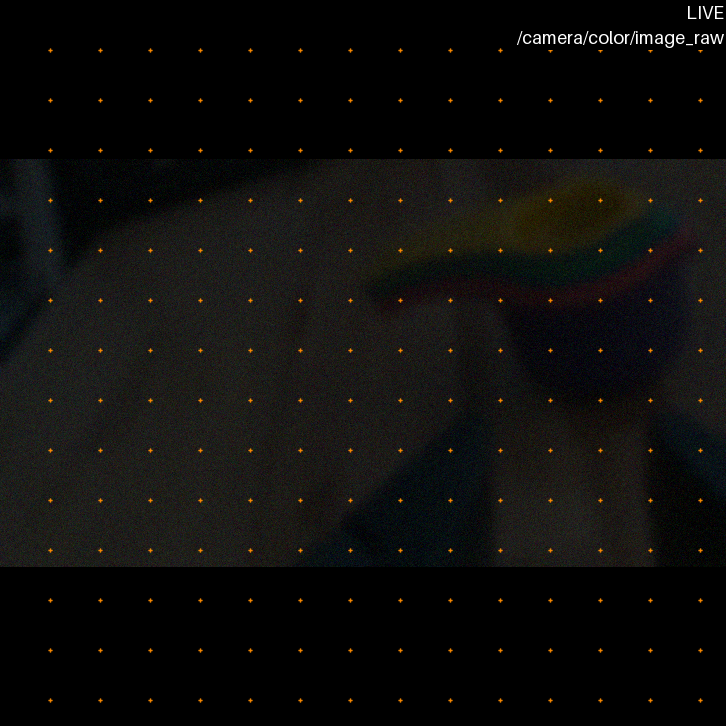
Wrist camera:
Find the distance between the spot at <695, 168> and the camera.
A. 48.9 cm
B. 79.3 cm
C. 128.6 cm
A

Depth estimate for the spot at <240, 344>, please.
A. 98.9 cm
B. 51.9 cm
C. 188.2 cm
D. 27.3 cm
B

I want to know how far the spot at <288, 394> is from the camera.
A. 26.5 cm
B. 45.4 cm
B

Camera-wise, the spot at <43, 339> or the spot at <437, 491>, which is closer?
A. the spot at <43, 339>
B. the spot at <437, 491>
B

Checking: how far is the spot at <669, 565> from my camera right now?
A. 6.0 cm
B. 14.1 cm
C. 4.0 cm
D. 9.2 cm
D

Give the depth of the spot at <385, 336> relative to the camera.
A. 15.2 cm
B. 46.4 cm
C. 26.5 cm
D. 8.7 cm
B

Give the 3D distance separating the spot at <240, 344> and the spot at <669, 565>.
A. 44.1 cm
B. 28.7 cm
A

